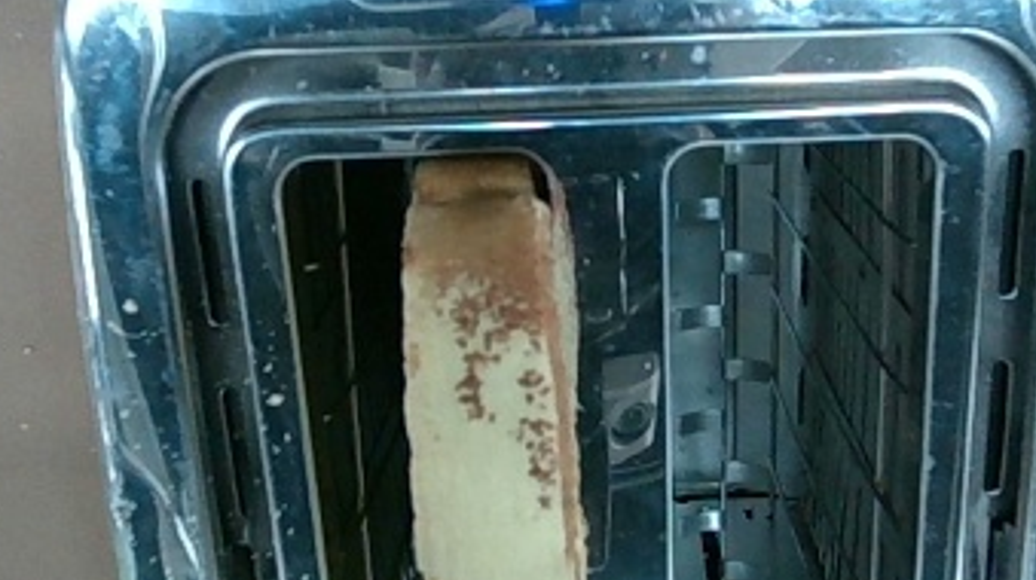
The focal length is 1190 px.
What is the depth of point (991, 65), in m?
0.153
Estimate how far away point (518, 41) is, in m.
0.149
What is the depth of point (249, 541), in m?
0.174
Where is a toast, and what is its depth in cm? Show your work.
Location: (493, 511)
Endpoints: (416, 558), (584, 551)
Apparent span = √((584 - 416)² + (558 - 551)²) = 168 px
True span ≈ 2.0 cm
Depth = focal length · true span / apparent span = 1190 · 2.0 / 168 = 14.2 cm
